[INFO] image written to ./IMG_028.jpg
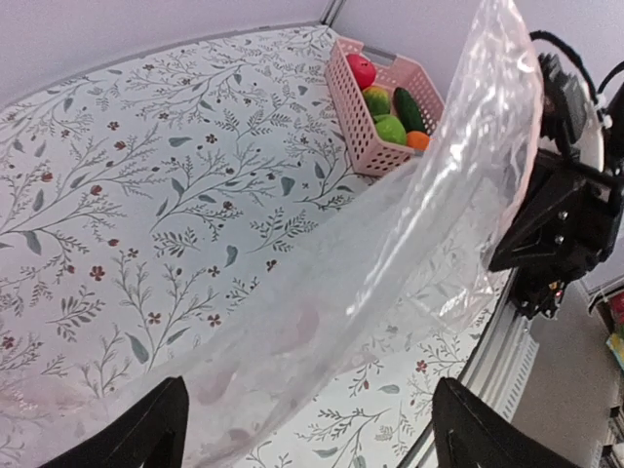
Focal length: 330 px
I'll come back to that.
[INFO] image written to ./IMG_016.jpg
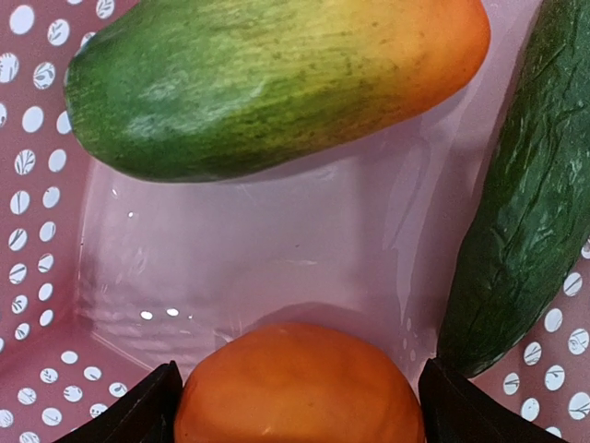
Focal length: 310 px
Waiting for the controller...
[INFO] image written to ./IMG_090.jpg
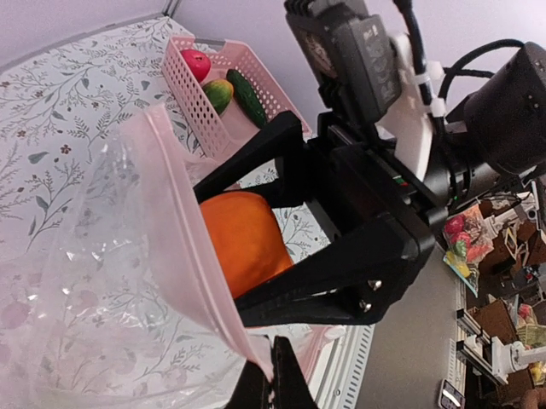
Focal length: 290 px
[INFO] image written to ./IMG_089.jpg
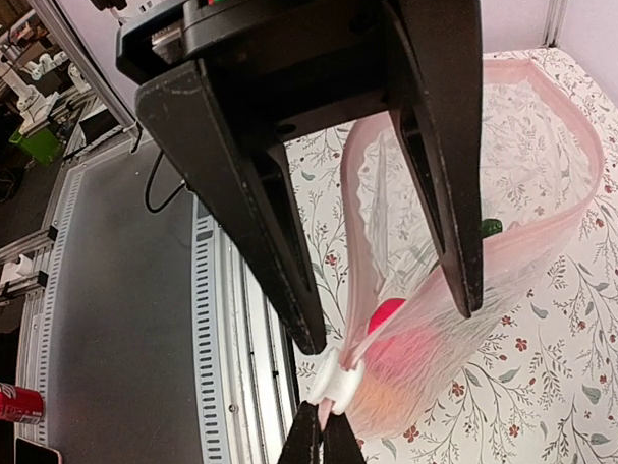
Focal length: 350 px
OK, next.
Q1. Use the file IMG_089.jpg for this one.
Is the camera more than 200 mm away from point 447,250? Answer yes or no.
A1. No

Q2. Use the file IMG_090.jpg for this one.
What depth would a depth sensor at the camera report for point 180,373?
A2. Estimated at 296 mm.

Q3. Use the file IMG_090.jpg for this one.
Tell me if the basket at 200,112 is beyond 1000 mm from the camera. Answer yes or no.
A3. No

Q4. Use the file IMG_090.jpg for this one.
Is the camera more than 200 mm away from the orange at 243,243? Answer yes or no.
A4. No

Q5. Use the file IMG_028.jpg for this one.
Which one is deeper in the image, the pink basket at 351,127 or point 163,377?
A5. The more distant is the pink basket at 351,127.

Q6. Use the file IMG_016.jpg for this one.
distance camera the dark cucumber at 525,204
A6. Roughly 70 mm.

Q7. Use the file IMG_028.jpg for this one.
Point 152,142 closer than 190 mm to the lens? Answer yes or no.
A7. No

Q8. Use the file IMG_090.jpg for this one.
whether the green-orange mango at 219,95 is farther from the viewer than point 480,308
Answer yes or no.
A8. No

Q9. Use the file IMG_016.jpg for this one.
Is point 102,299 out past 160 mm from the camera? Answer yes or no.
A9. No

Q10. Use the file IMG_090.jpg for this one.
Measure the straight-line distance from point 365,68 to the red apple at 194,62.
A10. Straight line: 508 mm.

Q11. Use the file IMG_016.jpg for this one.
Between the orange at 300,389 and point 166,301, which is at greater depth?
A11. Point 166,301 lies farther out.

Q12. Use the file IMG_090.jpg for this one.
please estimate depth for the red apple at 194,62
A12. Looks like 506 mm.

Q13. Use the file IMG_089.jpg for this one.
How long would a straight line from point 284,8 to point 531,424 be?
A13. I get 443 mm.

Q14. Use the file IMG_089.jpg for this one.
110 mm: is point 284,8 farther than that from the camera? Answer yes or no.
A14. No

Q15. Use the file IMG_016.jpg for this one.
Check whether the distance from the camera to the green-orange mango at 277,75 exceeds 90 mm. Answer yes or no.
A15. No

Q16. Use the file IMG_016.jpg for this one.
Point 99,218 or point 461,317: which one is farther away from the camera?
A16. Point 99,218 is the farther one.

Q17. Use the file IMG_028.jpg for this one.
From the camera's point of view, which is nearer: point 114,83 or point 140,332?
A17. Going with point 140,332.

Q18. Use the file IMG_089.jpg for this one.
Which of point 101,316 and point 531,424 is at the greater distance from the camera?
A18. The farther one is point 101,316.

